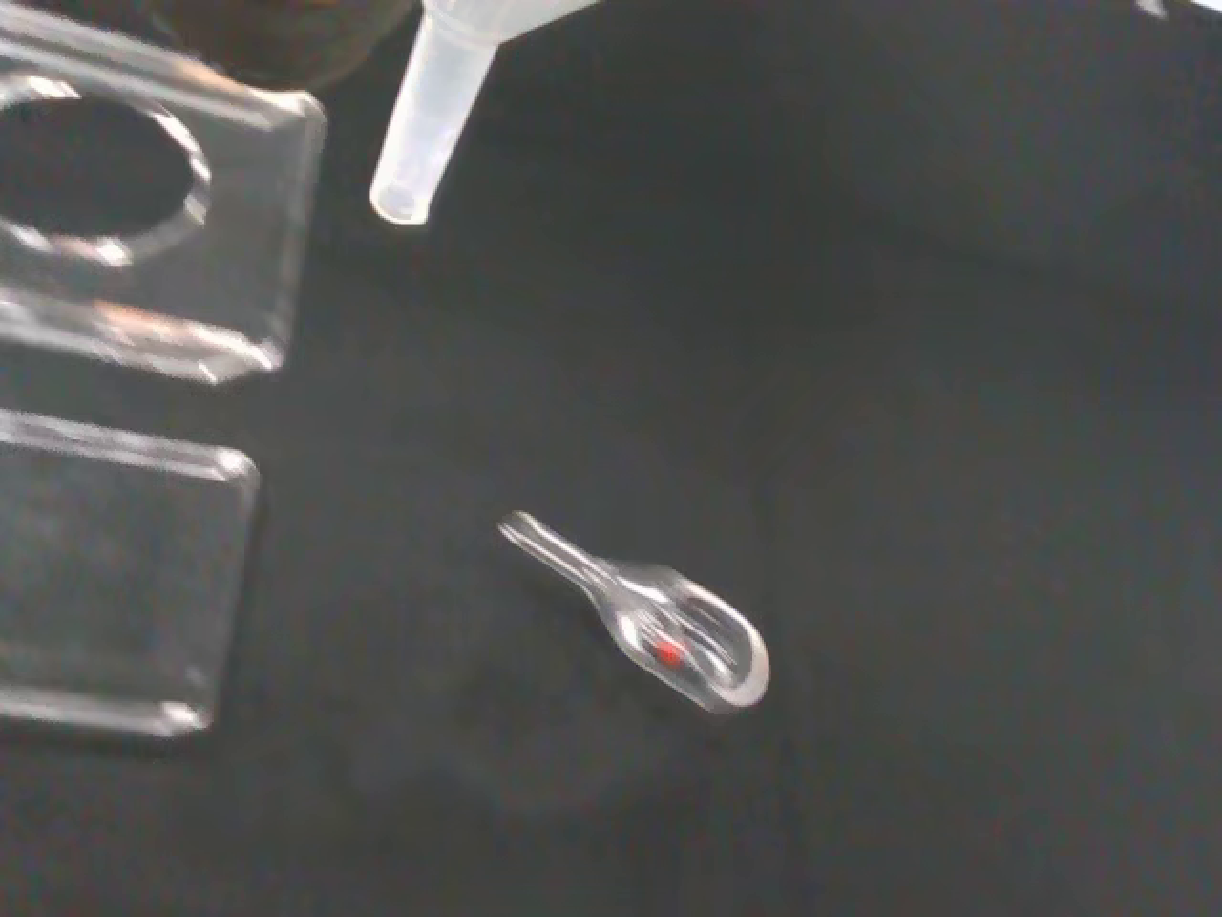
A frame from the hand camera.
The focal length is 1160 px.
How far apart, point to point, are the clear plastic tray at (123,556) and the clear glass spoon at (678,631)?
19.2 cm
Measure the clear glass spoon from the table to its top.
1.6 cm
